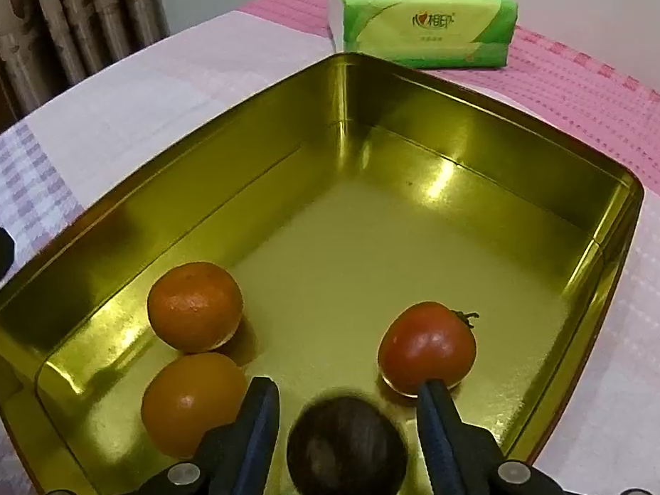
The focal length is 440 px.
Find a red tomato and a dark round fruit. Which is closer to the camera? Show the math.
Red tomato: at (429, 341), depth ≈ 14.1 cm
Dark round fruit: at (347, 456), depth ≈ 11.6 cm
Comparison: 11.6 < 14.1
Closer to the camera: dark round fruit
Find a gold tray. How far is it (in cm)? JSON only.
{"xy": [363, 190], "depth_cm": 21.9}
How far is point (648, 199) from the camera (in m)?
0.218
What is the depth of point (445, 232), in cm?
20.1
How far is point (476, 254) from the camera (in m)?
0.193
